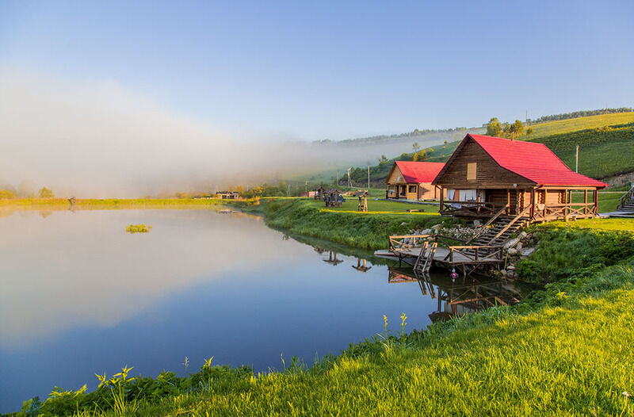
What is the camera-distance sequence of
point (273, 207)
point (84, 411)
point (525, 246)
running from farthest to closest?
point (273, 207), point (525, 246), point (84, 411)

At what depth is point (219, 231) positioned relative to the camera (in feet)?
137

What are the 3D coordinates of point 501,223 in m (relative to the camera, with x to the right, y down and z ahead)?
(11.69, 0.98, 20.77)

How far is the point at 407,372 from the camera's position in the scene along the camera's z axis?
507 cm

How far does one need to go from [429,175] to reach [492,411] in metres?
49.0

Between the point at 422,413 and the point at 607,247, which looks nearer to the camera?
the point at 422,413

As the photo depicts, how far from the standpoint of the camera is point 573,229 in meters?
17.6

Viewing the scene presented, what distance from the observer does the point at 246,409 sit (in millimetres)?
4445

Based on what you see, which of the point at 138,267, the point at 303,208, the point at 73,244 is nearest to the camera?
the point at 138,267

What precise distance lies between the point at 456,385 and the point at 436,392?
0.30m

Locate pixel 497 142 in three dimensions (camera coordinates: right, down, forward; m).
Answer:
(13.40, -4.92, 24.33)

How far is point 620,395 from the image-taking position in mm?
3797

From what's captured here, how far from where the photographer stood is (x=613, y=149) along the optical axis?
189 feet

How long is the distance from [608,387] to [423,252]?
49.5 ft

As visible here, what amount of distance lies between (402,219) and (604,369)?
22.6m

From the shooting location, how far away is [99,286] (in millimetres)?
17703

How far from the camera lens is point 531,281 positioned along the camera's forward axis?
52.3 ft

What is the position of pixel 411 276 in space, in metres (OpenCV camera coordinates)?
(5.37, 3.84, 18.56)

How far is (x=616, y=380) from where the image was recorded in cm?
412

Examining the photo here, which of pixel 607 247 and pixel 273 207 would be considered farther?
pixel 273 207

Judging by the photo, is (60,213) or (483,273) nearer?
(483,273)

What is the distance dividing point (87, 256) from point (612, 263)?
107 ft

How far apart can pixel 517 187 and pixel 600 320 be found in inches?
632
